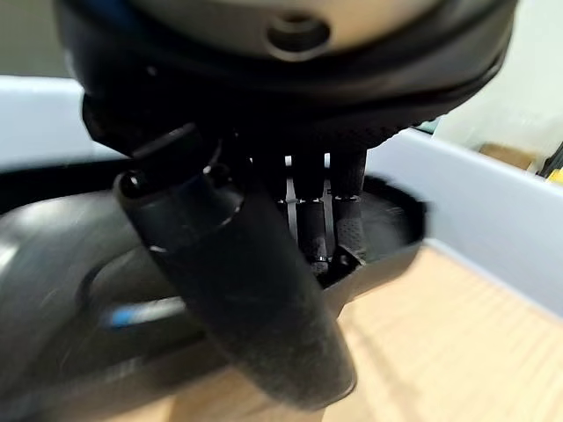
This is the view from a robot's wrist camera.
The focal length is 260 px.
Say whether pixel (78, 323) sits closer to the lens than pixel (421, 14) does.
No
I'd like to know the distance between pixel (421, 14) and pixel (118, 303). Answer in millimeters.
Around 167mm.
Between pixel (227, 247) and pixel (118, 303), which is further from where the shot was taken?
Pixel (118, 303).
